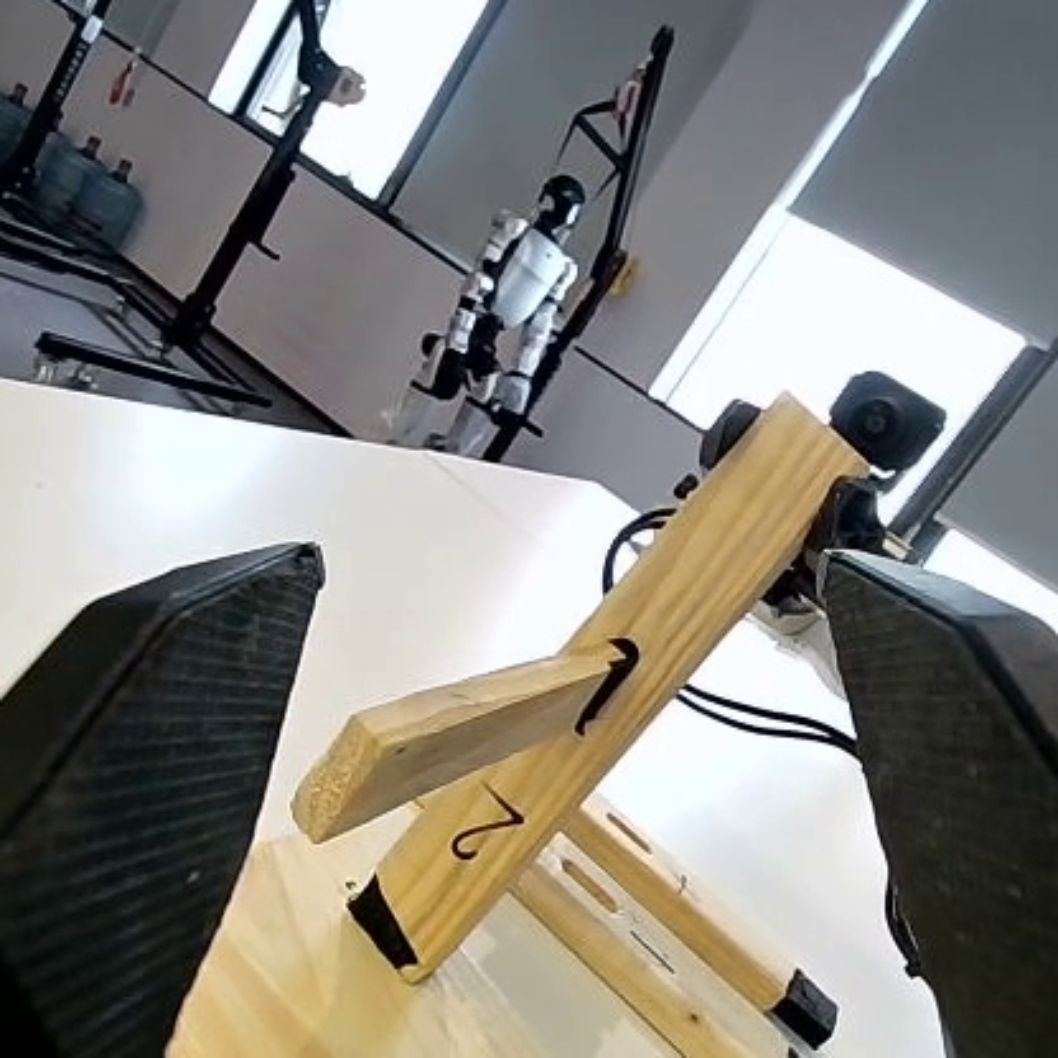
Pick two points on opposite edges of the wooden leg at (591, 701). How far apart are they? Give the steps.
Real size ~ 22.3 cm
Edges: (380, 947), (826, 429)
Apparent size = sqrt((826 - 380)**2 + (947 - 429)**2) = 684 px
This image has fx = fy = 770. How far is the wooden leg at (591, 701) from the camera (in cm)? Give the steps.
Depth = focal length * real size / apparent size = 770 * 22.3 / 684 = 25.1 cm
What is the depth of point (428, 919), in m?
0.254
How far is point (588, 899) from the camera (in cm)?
34.3
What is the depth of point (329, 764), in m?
0.140
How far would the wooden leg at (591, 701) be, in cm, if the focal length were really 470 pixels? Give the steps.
Depth = focal length * real size / apparent size = 470 * 22.3 / 684 = 15.3 cm
